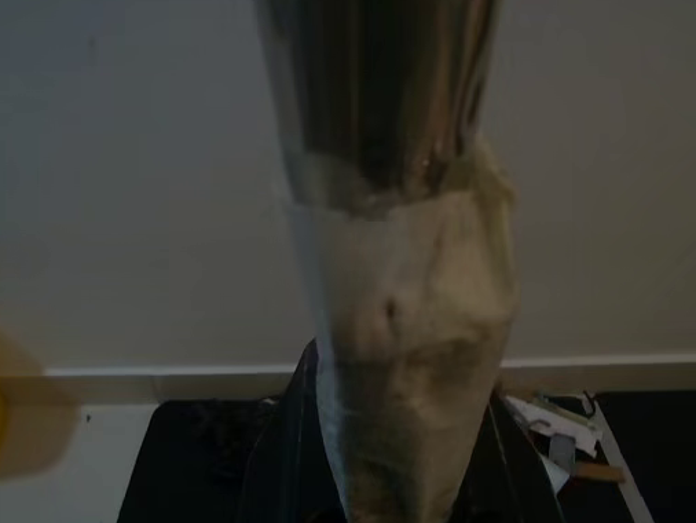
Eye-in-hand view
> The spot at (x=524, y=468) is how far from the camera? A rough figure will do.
0.07 meters.
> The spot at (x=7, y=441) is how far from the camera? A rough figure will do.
0.93 meters.
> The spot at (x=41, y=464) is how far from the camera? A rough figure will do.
0.90 meters.
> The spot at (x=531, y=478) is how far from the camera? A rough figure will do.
0.07 meters.
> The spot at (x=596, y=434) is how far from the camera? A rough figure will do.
0.92 meters.
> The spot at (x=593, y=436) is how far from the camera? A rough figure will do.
0.91 meters.
